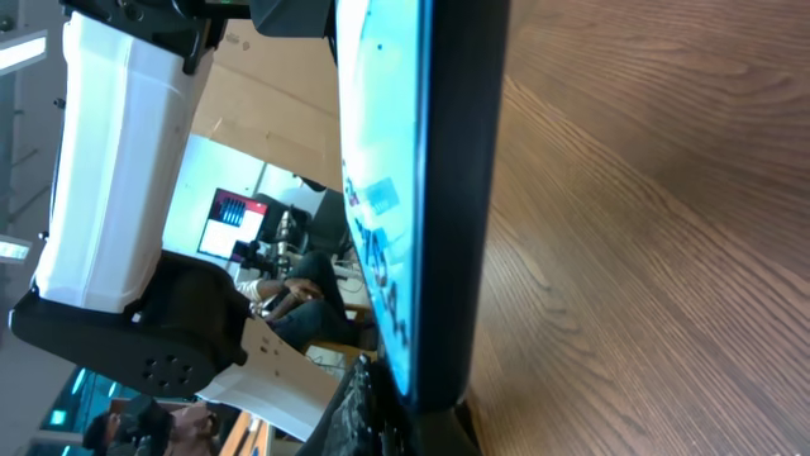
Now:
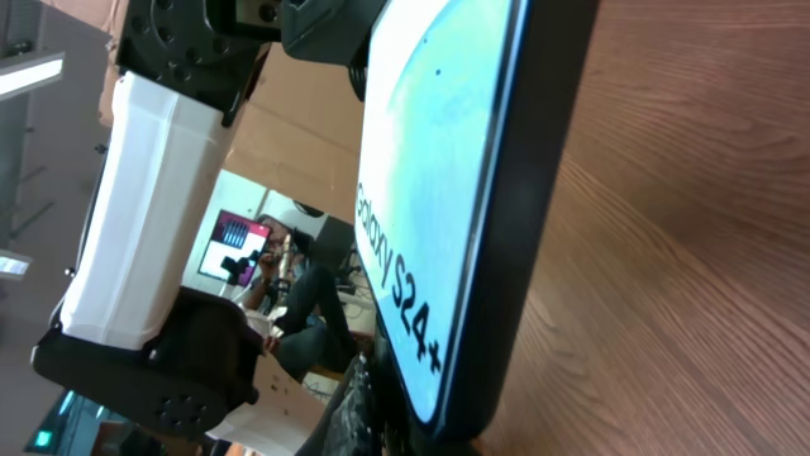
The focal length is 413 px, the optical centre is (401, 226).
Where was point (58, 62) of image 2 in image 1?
[42, 40]
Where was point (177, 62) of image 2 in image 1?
[127, 1]
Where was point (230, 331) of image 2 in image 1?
[217, 294]
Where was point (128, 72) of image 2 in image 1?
[75, 13]
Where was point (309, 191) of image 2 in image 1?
[301, 163]
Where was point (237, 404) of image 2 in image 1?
[225, 366]
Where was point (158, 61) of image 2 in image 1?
[107, 0]
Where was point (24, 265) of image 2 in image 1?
[24, 249]
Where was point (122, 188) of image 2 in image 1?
[87, 140]
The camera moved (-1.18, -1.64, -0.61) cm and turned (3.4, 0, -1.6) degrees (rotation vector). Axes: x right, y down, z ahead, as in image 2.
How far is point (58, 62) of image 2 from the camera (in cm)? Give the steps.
Match in image 1: (42, 40)
Lens distortion: small
With the camera's turn undone = (42, 40) rotated by (-3.4, 0, 1.6) degrees = (56, 59)
Shift in y = 59 − 62 = -3 px, too small to triangulate
Estimated depth ≈ 305.3 cm
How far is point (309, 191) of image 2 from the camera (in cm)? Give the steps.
Match in image 1: (301, 163)
Lens distortion: small
With the camera's turn undone = (301, 163) rotated by (-3.4, 0, 1.6) degrees = (303, 185)
Shift in x = 303 − 309 = -6 px, too small to triangulate
Estimated depth ≈ 84.3 cm
